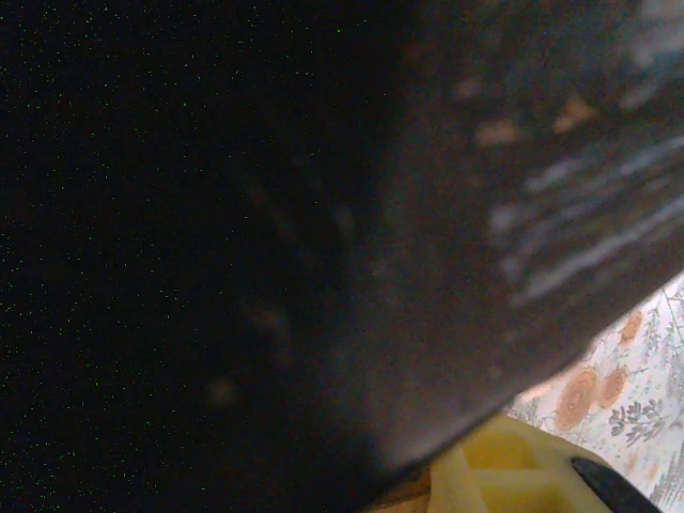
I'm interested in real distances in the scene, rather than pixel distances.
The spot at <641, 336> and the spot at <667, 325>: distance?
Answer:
0.034 metres
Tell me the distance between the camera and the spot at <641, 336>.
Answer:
0.251 metres
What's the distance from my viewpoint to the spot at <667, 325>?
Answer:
0.268 metres
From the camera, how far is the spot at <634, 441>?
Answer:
0.295 metres
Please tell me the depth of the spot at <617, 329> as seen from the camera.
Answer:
0.228 metres
